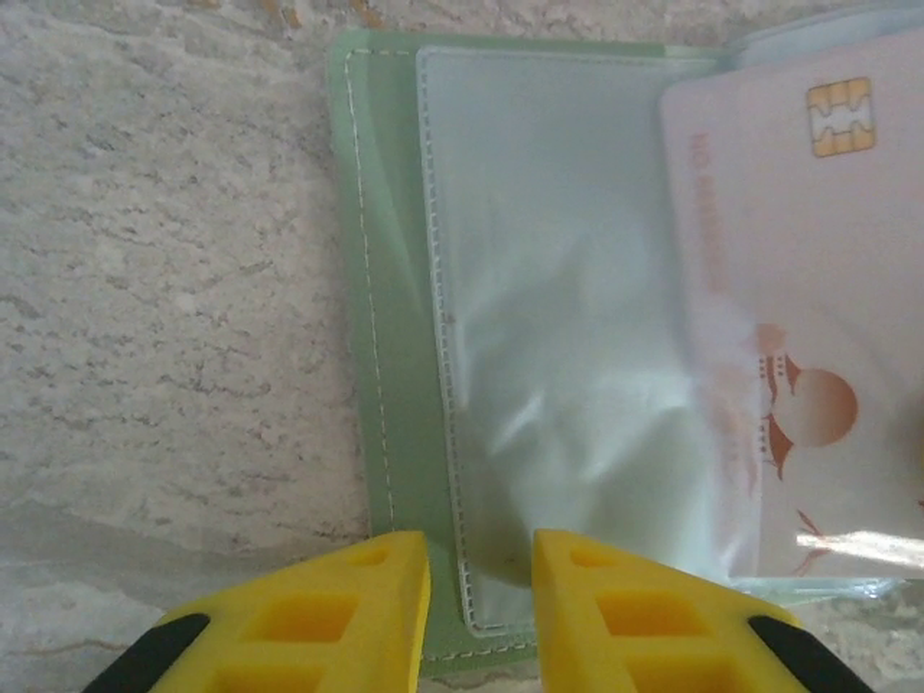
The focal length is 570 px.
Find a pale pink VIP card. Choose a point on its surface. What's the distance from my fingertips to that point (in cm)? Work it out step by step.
Where the fingertips would meet: pixel (477, 560), depth ≈ 9.3 cm
Pale pink VIP card: pixel (797, 158), depth ≈ 9.4 cm
Ahead = object depth - fingertip depth = 9.4 - 9.3 = 0.1 cm
Right of the fingertips ≈ 5.4 cm
Down from the fingertips ≈ -6.7 cm
Straight-line distance = √(ahead² + right² + down²) = √(0.1² + 5.4² + (-6.7)²) = 8.6 cm
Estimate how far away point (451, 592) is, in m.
0.095
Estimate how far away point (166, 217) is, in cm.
9.0
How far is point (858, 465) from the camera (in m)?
0.093
